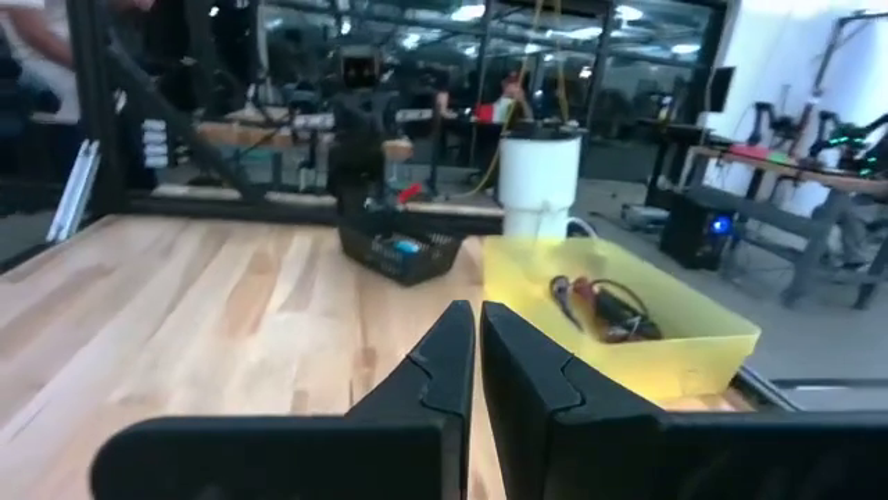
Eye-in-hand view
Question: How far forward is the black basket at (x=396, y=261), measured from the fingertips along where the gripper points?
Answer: approx. 41.4 cm

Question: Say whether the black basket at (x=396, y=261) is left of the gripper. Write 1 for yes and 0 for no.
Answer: 1

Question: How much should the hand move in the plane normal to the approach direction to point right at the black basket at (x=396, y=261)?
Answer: left 6.8 cm; down 15.2 cm

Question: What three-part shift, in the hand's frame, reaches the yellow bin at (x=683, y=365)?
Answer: right 19.4 cm; down 17.2 cm; forward 22.9 cm

